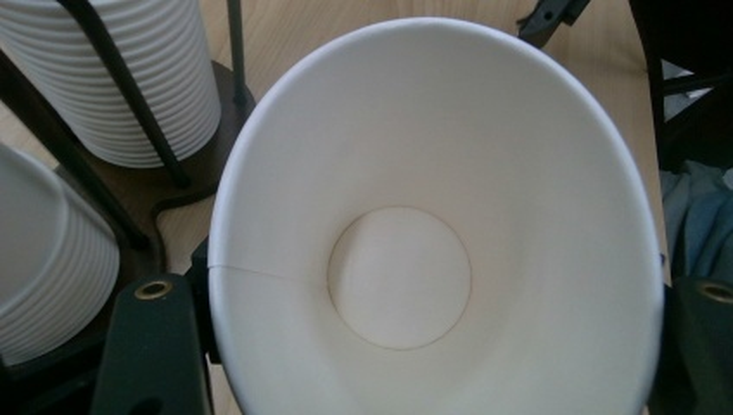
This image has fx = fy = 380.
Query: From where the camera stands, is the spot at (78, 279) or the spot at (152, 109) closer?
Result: spot at (78, 279)
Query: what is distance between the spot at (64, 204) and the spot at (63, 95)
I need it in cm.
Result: 5.1
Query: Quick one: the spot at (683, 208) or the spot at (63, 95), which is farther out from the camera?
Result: spot at (683, 208)
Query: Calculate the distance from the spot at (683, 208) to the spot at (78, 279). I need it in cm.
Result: 40.0
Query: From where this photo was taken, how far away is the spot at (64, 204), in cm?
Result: 13.6
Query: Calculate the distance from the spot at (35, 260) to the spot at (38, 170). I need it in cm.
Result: 3.2
